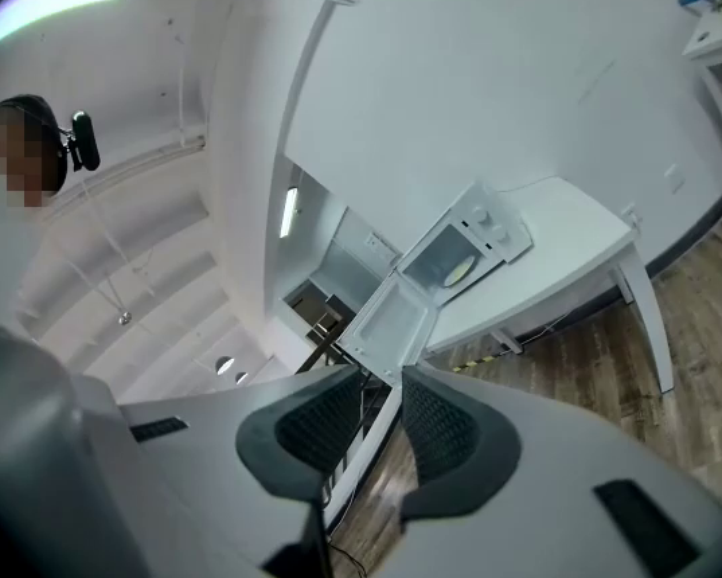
closer: the spot at 408,233 or the spot at 449,174:
the spot at 449,174
the spot at 354,284 depth value:
521 cm
the spot at 308,348 depth (from camera):
463 cm
farther from camera (the spot at 285,278 vs the spot at 276,231):
the spot at 285,278
Distance (the spot at 449,174, the spot at 276,231):
193 cm
the spot at 361,96 z distance from camera:
78 cm
